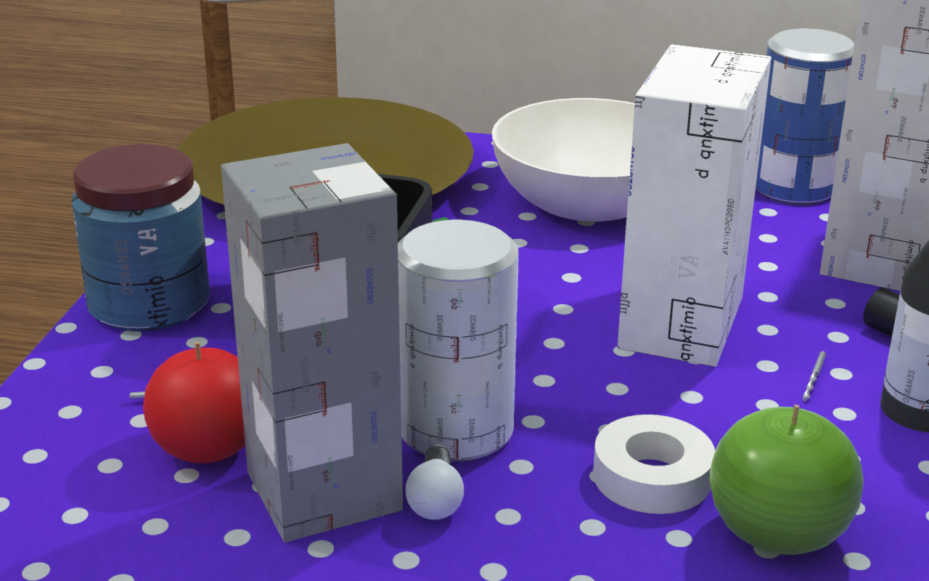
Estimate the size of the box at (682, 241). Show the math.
Physical size ≈ 19.3 cm
Edges: (669, 357), (706, 48)
Size in the image = √((706 - 669)² + (357 - 48)²) = 311 px
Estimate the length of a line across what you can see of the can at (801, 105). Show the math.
Physical size ≈ 13.3 cm
Edges: (786, 203), (813, 29)
Size in the image = √((813 - 786)² + (203 - 29)²) = 176 px
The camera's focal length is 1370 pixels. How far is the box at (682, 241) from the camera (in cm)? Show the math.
Depth = focal length × physical size / size in the image = 1370 × 19.3 / 311 = 85.0 cm
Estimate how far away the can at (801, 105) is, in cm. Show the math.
Depth = focal length × physical size / size in the image = 1370 × 13.3 / 176 = 103.5 cm
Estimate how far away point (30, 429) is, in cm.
79.1
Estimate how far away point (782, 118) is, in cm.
103.0
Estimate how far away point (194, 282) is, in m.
0.888
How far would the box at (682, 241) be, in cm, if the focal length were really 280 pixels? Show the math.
Depth = focal length × physical size / size in the image = 280 × 19.3 / 311 = 17.4 cm
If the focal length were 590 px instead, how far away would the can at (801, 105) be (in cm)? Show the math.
Depth = focal length × physical size / size in the image = 590 × 13.3 / 176 = 44.6 cm
